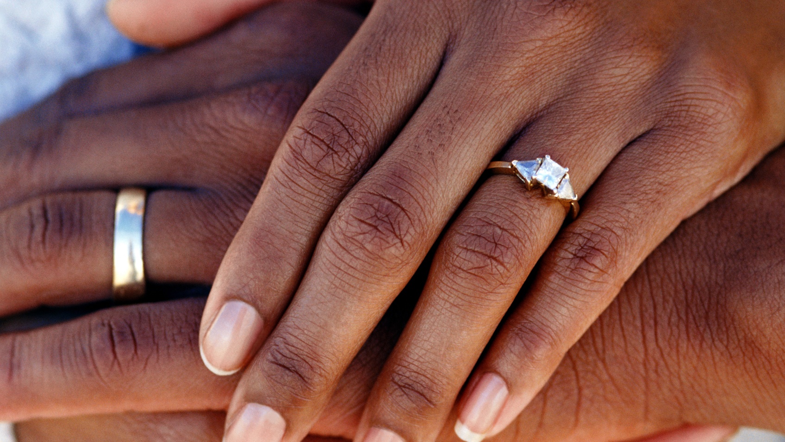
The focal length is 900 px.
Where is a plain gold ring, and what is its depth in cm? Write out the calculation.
Pixel: (128, 245)
Edge pixels: (126, 303), (131, 187)
Span in the image = √((131 − 126)² + (303 − 187)²) = 116 px
Real span ≈ 2.1 cm
Depth = focal length × real span / span in the image = 900 × 2.1 / 116 = 16.3 cm
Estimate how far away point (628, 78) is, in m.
0.156
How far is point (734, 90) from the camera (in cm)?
15.6
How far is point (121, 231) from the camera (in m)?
0.164
